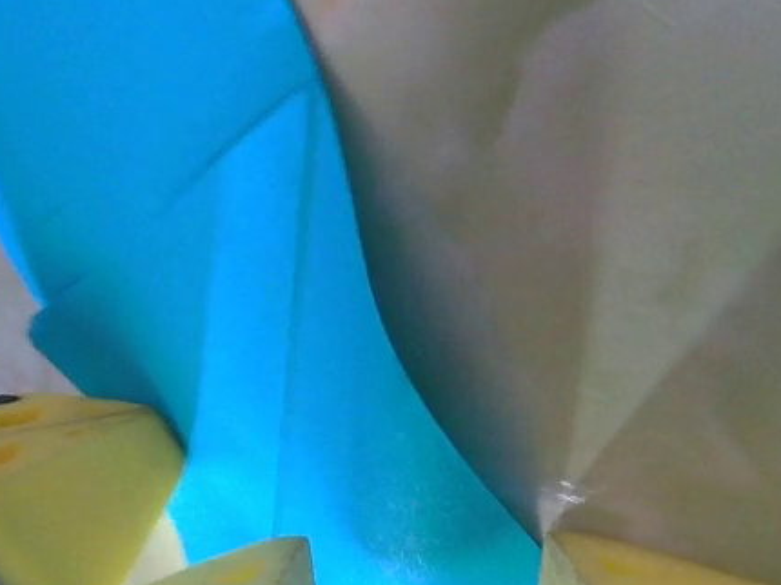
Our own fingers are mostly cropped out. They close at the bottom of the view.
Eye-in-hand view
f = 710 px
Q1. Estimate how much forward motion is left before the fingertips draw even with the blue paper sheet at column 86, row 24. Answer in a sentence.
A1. The along-axis distance from the fingertips to the blue paper sheet at column 86, row 24 works out to 4.4 cm.

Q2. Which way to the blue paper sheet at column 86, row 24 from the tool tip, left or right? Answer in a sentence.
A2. For alignment with the blue paper sheet at column 86, row 24, the direction of travel is left.

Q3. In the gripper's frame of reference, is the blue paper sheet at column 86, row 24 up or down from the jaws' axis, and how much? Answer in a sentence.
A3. The up/down move of the end effector in its own frame that lines it up with the blue paper sheet at column 86, row 24 is 6.4 cm up.

